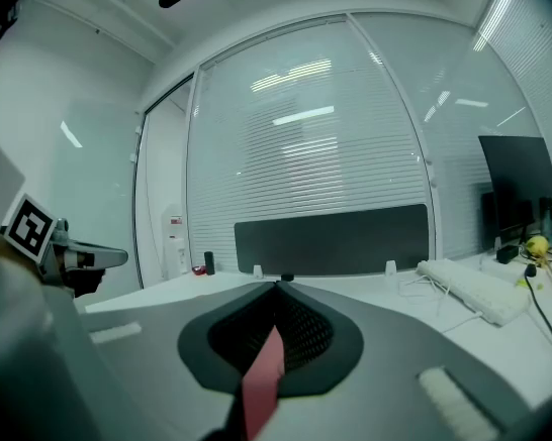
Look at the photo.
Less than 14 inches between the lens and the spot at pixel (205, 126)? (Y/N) N
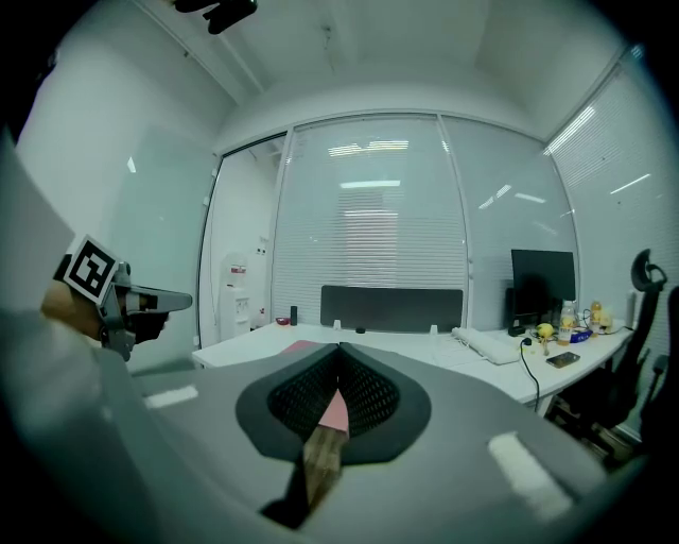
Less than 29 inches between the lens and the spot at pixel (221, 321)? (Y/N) N
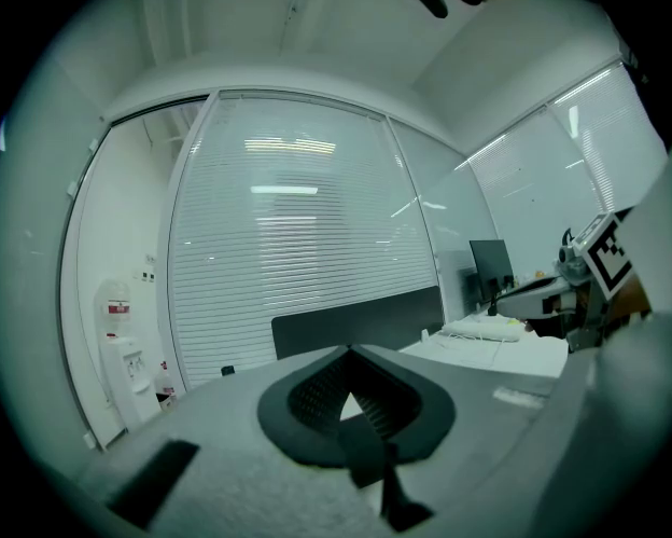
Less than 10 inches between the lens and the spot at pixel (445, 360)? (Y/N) N
